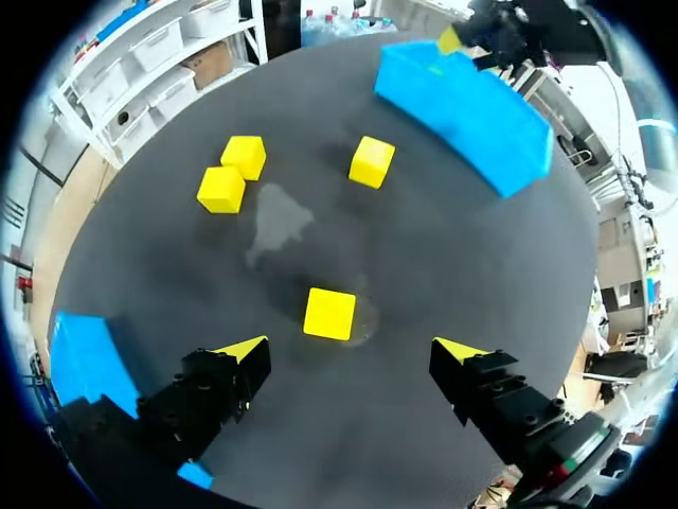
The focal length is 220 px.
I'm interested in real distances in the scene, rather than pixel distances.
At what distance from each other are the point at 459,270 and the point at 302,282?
0.141m

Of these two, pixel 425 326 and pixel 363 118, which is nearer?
pixel 425 326

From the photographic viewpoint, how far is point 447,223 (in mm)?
201

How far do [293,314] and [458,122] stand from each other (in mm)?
252

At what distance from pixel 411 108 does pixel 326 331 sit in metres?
0.258

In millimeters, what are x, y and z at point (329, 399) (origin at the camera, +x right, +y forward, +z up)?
(-15, 153, -112)

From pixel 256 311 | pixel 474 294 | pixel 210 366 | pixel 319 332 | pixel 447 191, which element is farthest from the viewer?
pixel 447 191

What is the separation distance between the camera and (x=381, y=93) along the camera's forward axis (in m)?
0.227

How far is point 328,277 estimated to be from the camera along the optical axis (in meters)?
0.176

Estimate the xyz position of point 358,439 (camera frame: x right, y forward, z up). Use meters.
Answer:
(0.008, 0.146, -0.155)

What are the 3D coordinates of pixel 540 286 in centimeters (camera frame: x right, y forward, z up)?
(24.2, 20.3, -3.5)

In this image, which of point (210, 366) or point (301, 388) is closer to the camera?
point (210, 366)

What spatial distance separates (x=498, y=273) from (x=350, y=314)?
167 mm

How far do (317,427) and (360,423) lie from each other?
37 millimetres

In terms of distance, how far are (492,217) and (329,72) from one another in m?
0.295

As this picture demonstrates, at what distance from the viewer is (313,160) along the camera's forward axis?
0.199 meters

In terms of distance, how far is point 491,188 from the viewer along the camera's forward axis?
0.221 meters

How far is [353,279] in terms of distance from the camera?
0.177m

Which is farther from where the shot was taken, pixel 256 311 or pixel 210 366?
pixel 256 311

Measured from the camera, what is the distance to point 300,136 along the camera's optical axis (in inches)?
8.05

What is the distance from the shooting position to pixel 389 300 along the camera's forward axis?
177mm

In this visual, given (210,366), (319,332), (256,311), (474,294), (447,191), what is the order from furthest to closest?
(447,191) > (474,294) > (256,311) > (319,332) > (210,366)

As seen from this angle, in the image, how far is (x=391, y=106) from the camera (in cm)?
23.2
